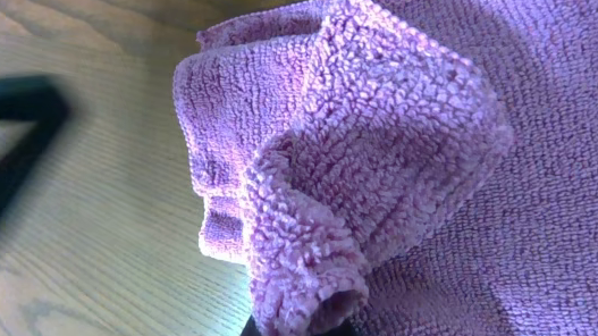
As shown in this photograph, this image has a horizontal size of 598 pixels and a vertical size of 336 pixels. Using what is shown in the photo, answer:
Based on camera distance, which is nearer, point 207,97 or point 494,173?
point 494,173

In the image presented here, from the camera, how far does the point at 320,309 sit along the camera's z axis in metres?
0.07

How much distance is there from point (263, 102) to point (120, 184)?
122 millimetres

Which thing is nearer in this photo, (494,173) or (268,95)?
(494,173)

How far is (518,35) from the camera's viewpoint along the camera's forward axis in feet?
0.39

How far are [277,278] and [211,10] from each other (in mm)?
142

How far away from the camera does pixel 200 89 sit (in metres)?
0.16

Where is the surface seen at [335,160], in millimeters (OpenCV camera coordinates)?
(11, -2, 109)

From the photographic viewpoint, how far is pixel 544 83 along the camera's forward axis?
0.12 metres

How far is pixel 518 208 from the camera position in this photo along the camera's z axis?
0.402ft

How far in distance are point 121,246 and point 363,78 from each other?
191mm

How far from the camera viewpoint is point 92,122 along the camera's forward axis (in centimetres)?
22.2

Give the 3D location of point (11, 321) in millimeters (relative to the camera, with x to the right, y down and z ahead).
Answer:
(-240, 128, 301)

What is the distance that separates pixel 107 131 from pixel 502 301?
0.708 feet

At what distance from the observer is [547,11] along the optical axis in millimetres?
117

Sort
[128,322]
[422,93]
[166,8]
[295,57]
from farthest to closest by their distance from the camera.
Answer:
[128,322]
[166,8]
[295,57]
[422,93]

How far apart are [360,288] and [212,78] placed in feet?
0.37

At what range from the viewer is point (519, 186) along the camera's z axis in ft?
0.40

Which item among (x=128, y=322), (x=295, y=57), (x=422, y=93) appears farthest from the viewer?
(x=128, y=322)

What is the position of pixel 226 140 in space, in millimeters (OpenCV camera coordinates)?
(-32, -12, 160)

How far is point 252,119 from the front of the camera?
153mm

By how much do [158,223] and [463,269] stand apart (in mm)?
161

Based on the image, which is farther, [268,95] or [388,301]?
[268,95]
